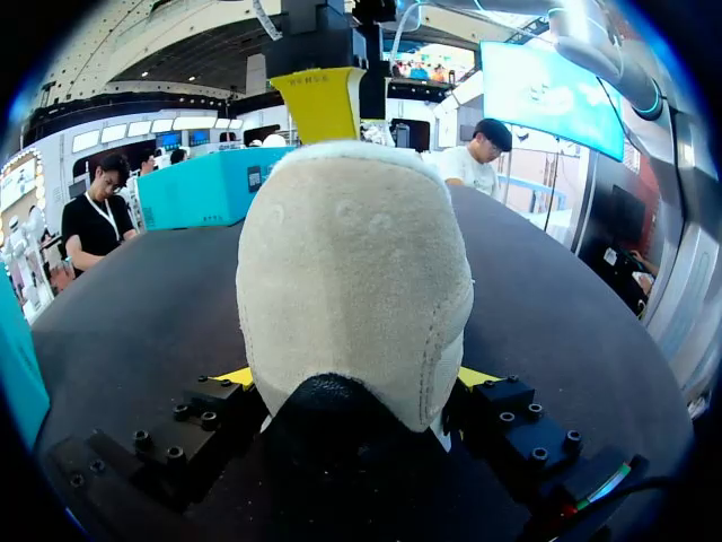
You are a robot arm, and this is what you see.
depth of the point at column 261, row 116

500.5cm

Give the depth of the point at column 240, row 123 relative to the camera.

505.0cm

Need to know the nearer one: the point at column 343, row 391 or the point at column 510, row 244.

the point at column 343, row 391

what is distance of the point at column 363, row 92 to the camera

12.8cm

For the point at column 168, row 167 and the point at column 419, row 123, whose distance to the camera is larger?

the point at column 419, row 123

